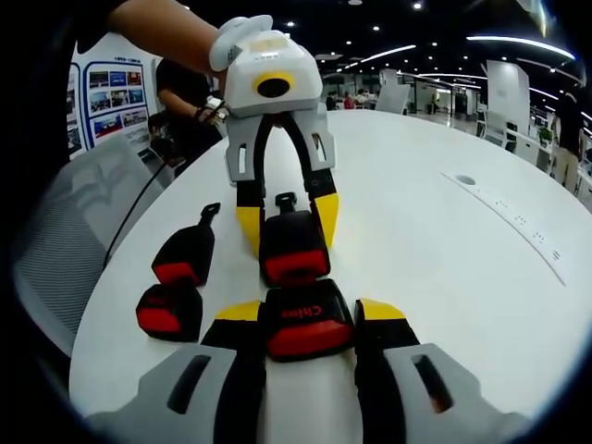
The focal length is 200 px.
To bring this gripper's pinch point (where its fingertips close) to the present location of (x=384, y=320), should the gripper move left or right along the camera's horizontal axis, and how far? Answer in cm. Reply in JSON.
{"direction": "right", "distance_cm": 3.6}

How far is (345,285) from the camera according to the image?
138mm

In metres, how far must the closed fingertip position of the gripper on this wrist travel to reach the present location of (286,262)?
0.035

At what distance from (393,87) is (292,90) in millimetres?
1714

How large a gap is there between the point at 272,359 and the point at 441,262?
6.03 inches

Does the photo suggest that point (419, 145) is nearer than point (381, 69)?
Yes

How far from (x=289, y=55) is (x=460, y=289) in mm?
212

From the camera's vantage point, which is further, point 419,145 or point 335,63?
point 335,63

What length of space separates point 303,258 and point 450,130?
38.25 inches

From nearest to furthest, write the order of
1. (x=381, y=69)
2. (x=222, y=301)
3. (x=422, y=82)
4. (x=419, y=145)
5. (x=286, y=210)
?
1. (x=222, y=301)
2. (x=286, y=210)
3. (x=419, y=145)
4. (x=422, y=82)
5. (x=381, y=69)

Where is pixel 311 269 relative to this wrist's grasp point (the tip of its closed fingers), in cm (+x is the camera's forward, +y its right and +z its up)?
(1.3, 0.3, 2.4)

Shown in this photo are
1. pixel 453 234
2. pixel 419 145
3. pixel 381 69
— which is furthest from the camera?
pixel 381 69

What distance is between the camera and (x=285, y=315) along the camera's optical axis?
0.097 m

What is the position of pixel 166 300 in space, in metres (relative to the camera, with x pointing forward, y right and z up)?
(0.104, -0.096, -0.058)

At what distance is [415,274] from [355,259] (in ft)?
0.175

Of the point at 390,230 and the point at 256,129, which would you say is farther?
the point at 390,230

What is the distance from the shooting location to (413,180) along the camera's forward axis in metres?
0.269

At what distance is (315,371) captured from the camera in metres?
0.087

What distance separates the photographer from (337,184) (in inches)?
11.15

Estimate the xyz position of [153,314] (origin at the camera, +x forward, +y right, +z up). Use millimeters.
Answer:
(93, -104, -67)

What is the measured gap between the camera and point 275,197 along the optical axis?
0.263 metres

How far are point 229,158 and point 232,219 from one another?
99 mm

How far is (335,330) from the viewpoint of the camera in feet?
0.287

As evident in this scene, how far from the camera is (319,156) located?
0.170m

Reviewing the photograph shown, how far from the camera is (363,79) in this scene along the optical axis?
16.572ft

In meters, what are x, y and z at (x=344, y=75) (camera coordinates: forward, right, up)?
(5.056, 1.385, 4.645)

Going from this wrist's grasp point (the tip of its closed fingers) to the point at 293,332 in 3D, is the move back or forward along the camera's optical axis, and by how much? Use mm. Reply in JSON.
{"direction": "back", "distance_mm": 38}
